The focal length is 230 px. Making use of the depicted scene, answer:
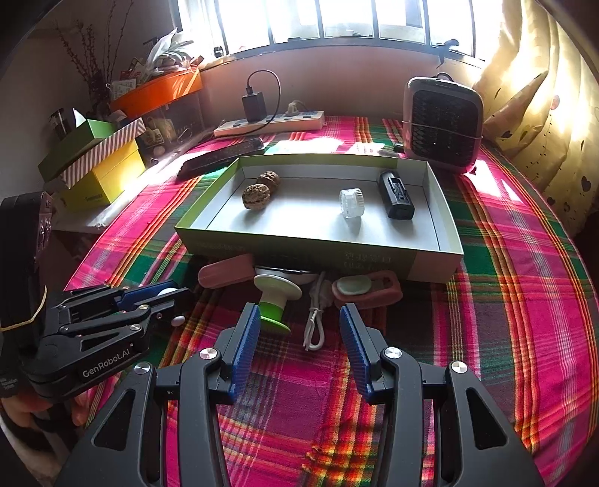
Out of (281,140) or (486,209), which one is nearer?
(486,209)

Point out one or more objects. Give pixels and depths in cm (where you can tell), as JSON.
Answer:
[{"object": "white cord", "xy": [316, 322]}, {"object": "spool", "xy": [277, 300], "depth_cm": 14.5}, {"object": "small heater", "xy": [442, 124], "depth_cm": 22.6}]

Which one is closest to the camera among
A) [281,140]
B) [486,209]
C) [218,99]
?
[486,209]

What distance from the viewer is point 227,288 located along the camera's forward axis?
18.7 centimetres

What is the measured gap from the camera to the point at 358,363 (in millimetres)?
81

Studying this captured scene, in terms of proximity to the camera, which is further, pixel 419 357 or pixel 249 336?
pixel 419 357

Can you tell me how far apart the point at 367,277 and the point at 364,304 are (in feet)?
0.06

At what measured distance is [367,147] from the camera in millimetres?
339

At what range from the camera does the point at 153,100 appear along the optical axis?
1.309 ft

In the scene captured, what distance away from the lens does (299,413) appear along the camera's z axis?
0.375 ft

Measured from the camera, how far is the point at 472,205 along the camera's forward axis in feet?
0.72

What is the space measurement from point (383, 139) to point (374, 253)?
1.065 feet

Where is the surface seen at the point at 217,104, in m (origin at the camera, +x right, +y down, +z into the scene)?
(-0.248, -0.456, 0.578)

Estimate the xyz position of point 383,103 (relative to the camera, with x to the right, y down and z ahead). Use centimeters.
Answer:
(22.2, -38.2, 47.8)

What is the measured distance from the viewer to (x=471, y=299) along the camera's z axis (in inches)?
5.69

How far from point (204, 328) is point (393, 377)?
0.14 m

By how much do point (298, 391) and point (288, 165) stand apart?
24.9 centimetres

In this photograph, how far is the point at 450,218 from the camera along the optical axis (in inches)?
6.22
